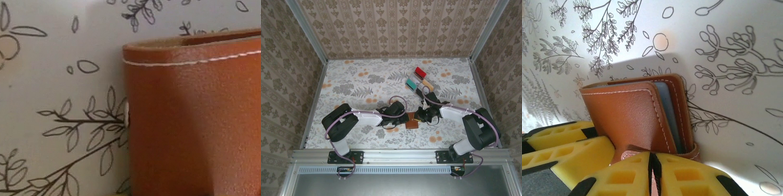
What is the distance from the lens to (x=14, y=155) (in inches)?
3.16

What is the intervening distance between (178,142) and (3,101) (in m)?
0.04

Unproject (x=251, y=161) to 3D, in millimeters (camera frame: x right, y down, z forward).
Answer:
(32, 17, 97)

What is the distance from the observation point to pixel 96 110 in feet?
0.29

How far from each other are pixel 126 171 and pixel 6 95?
3.6 centimetres

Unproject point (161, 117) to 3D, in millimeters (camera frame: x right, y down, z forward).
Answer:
(7, 4, 79)

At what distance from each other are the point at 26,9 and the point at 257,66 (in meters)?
0.05

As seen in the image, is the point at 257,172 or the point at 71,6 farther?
the point at 257,172

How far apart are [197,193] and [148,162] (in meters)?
0.02

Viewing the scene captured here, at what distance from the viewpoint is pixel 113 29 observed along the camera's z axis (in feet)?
0.28

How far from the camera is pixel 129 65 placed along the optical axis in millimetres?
78

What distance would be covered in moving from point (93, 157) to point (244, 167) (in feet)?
0.13

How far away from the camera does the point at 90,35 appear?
3.26 inches

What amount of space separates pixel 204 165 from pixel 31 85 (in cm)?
4.3

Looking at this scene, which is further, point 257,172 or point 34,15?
point 257,172

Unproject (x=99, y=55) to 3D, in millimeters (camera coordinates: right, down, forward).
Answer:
(-7, -10, 85)

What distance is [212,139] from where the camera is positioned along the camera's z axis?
0.09 metres

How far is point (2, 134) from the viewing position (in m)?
0.08

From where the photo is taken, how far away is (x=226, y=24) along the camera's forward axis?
0.338 ft

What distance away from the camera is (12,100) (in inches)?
3.05
